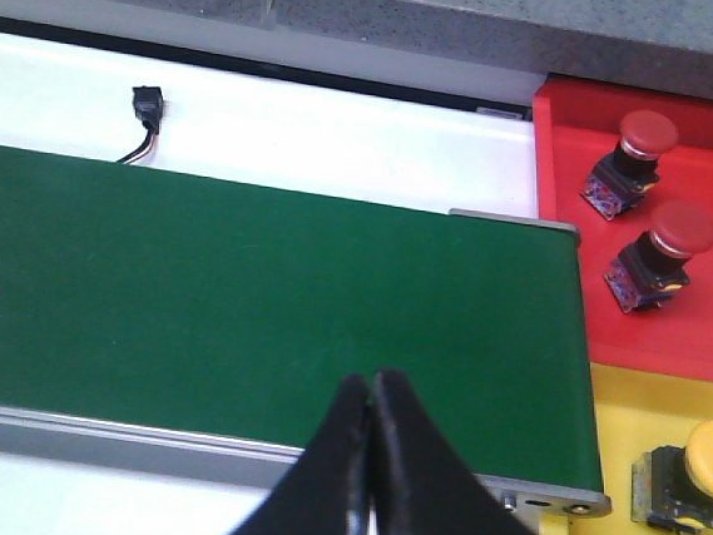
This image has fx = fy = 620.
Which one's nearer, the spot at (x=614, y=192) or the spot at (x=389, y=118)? The spot at (x=614, y=192)
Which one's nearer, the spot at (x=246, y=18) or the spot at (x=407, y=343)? The spot at (x=407, y=343)
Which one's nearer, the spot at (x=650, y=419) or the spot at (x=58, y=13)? The spot at (x=650, y=419)
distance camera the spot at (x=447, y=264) Around 0.34 m
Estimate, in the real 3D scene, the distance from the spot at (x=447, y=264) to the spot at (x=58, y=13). Around 0.39 m
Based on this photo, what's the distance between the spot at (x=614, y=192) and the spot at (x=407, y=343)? Around 0.22 m
